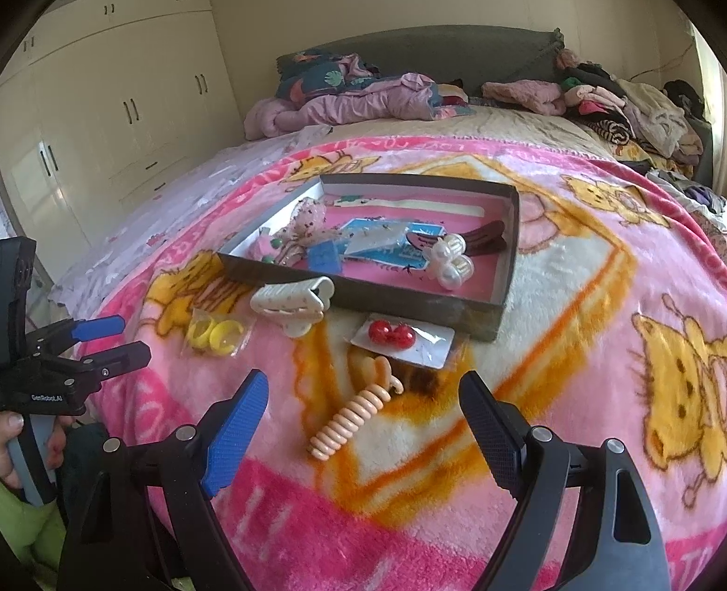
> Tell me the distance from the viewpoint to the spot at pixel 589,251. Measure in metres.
Looks like 0.25 m.
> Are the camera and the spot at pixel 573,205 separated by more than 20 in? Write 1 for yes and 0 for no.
0
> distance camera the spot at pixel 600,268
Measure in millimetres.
About 226 mm from the camera.
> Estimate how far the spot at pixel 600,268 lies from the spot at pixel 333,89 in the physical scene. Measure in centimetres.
Close to 145 cm.
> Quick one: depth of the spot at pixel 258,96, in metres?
Somewhere near 2.16 m.
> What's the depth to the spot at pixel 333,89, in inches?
That's 47 in.
